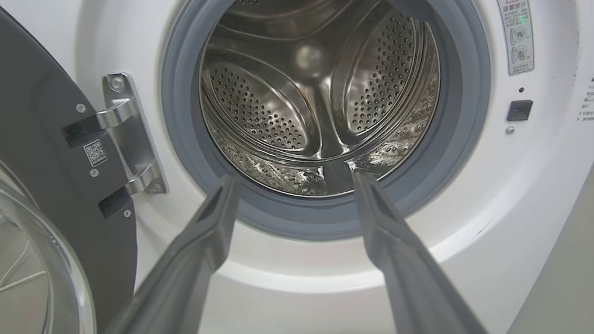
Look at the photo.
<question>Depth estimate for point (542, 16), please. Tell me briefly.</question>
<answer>The photo places point (542, 16) at a depth of 0.256 meters.</answer>
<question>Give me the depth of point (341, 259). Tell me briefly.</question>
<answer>The distance from the camera to point (341, 259) is 0.417 meters.</answer>
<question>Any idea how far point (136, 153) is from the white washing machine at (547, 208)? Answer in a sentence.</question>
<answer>In the real scene, point (136, 153) and the white washing machine at (547, 208) are separated by 0.492 meters, point to point.</answer>
